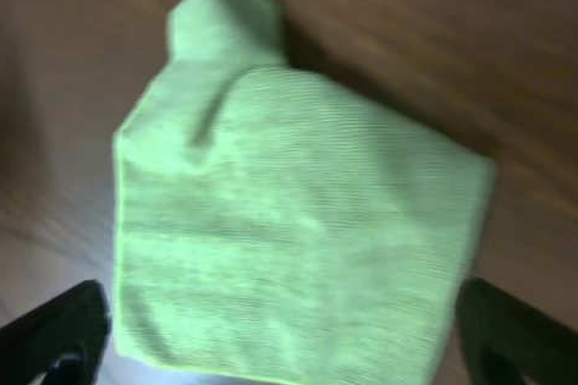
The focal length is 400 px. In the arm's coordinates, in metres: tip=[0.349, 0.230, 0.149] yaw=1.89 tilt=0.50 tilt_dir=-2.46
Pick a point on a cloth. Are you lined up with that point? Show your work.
Cloth: pixel (302, 202)
Where the gripper would land: (320, 235)
Gap right in the picture ≈ -0.010 m
Gap up in the picture ≈ 0.018 m
Picture right, in the arm's axes = (cos(yaw), sin(yaw)) = (cos(1.89), sin(1.89)) = (-0.314, 0.949)
Picture up, in the arm's axes = (-sin(yaw), cos(yaw)) = (-0.949, -0.314)
Move = gap right × picture right + gap up × picture up = -0.010 × (-0.314, 0.949) + 0.018 × (-0.949, -0.314) = (-0.014, -0.015) m
New position = tip + move = (0.349, 0.230) + (-0.014, -0.015) = (0.335, 0.215) m
Length of the move = √((-0.014)² + (-0.015)²) = 0.021 m
Lined up (within 0.02 m)? 0.021 ≥ 0.02, so no
